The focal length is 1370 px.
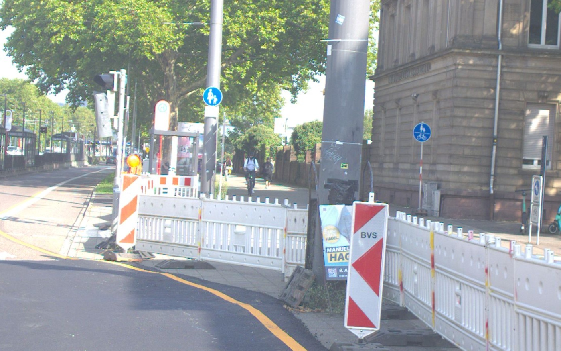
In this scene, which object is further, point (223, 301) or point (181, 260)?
point (181, 260)

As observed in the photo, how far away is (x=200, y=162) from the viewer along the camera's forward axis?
4848 cm

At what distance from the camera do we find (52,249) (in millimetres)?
22072

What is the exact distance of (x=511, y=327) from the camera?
9781 mm

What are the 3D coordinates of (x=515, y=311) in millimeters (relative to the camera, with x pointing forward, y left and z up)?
(9740, -1656, -957)

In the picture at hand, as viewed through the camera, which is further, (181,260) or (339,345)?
(181,260)

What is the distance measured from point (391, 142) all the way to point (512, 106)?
13.7m

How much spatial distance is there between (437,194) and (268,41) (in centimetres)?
2306

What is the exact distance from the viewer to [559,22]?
160ft

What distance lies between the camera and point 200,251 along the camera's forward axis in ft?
68.1

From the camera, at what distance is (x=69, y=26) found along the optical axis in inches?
2230

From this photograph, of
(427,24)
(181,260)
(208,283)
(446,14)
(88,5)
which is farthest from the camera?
(88,5)

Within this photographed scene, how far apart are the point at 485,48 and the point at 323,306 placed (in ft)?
98.0

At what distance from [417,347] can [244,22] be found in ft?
154

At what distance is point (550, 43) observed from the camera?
43858mm

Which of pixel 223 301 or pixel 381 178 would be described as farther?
pixel 381 178

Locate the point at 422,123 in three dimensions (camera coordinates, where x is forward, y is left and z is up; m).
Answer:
(43.54, -4.48, 1.62)

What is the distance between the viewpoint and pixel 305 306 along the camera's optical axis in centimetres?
1487

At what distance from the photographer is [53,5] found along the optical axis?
5823 centimetres

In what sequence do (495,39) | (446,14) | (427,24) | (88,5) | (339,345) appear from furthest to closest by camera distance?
(88,5) > (427,24) > (446,14) > (495,39) > (339,345)

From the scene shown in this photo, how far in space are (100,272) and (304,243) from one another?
2.81 meters

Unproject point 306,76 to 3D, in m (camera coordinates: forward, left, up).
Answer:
(78.62, -1.52, 5.60)

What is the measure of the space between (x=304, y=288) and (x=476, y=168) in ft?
96.4
